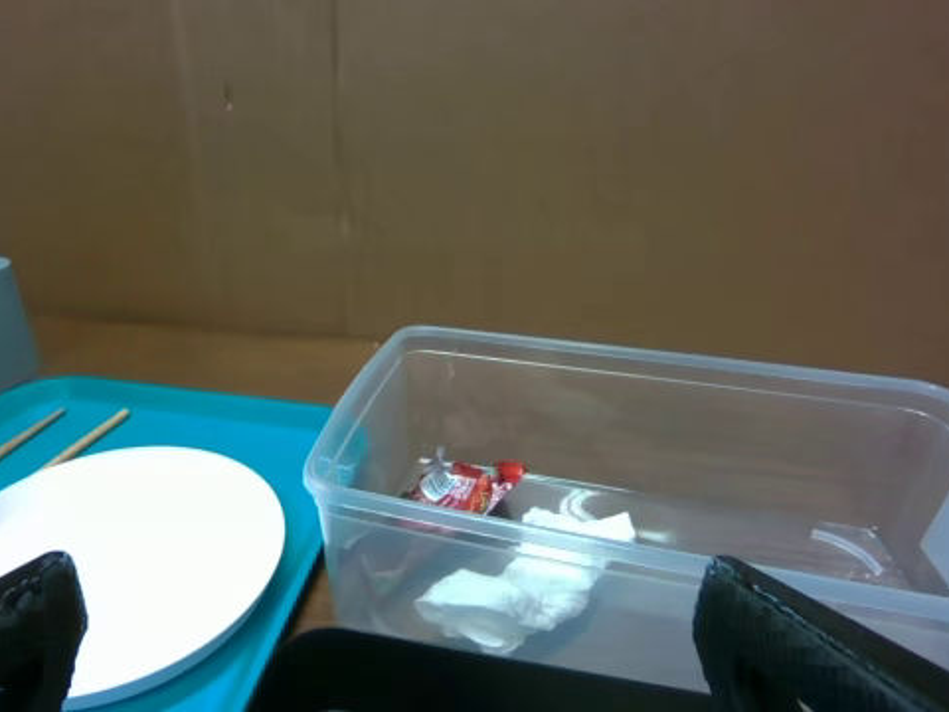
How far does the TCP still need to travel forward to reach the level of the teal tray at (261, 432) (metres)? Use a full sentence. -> Along the gripper's pointing direction, the teal tray at (261, 432) lies ahead of the fingertips by 0.340 metres.
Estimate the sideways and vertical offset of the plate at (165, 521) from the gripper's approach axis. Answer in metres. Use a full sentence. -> It's 0.132 metres to the left and 0.176 metres down in the gripper's frame.
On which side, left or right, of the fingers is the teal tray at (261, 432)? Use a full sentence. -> Measured against the claw, the teal tray at (261, 432) lies left.
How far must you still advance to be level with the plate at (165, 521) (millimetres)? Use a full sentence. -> The gripper's remaining advance to be level with the plate at (165, 521) is 230 millimetres.
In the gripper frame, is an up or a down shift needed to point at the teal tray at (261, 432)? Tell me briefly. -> Move the gripper down.
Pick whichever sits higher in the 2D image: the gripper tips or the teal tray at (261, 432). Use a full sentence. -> In the 2D image, the teal tray at (261, 432) appears higher than the gripper tips.
